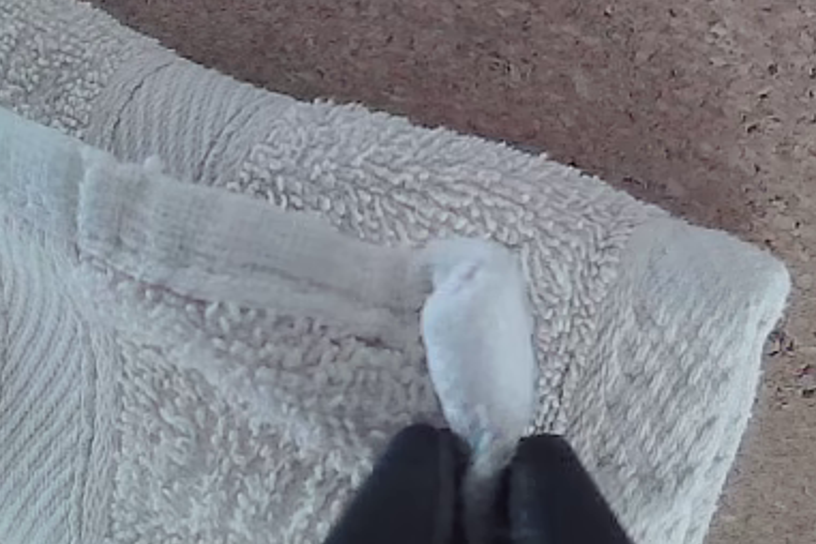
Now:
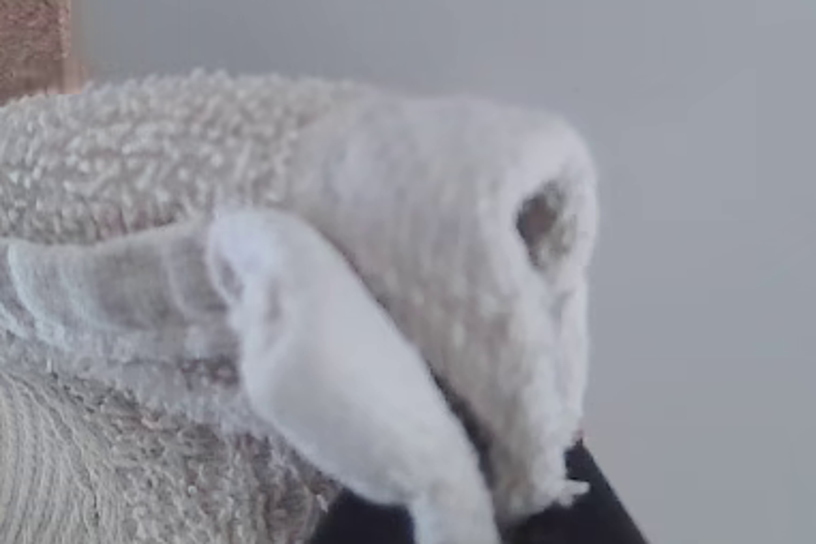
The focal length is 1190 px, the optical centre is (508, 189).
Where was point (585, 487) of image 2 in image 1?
on the gripper
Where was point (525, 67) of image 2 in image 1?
out of view
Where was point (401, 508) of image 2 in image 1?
on the gripper
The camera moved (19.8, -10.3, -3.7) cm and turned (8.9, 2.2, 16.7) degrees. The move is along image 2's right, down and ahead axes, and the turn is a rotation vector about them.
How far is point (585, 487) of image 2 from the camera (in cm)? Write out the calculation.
Match in image 1: it moves with the camera, so can't triangulate
Estimated depth: about 8.0 cm
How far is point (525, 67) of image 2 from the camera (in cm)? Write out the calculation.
Match in image 1: out of view, so can't triangulate
Estimated depth: about 12.7 cm
